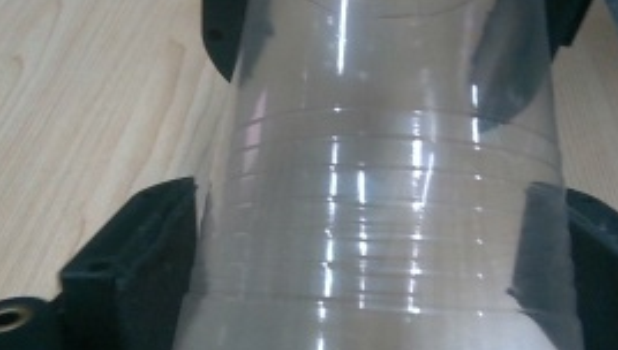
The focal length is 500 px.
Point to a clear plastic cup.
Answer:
(367, 208)

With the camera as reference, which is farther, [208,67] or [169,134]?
[208,67]

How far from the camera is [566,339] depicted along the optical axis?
6.8 cm

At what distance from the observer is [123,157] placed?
24.7 centimetres

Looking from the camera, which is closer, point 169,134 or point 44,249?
point 44,249

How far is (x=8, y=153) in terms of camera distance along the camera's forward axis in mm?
258

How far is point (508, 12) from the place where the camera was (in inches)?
3.45

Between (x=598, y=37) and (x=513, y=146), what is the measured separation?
0.778 feet

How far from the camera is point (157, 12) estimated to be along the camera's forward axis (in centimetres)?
33.0

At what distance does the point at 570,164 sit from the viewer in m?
0.218

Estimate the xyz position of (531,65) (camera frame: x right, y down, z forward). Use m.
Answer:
(0.040, -0.020, 0.090)

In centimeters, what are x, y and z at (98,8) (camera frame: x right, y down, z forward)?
(-14.2, -11.2, 34.2)

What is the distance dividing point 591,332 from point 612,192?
15.5cm

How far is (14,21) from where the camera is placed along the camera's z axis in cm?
34.1

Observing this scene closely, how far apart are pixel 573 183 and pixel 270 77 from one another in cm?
17.0

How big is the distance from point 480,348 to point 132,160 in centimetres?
21.3

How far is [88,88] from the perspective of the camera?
286 mm

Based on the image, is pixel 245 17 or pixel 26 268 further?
pixel 26 268
